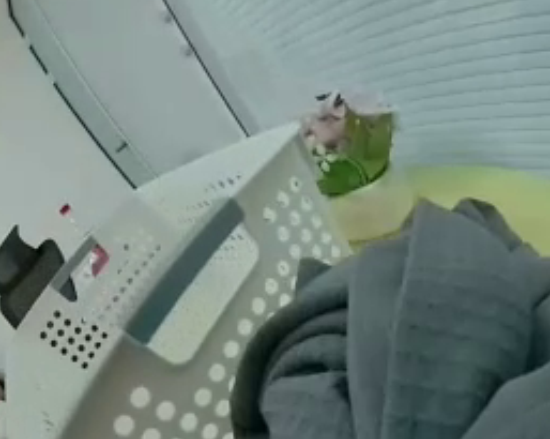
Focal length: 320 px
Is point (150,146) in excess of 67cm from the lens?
yep
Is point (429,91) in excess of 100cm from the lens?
nope
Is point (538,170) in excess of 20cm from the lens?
yep
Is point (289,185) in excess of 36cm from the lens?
nope
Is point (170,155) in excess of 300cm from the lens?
nope
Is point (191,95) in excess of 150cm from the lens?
nope
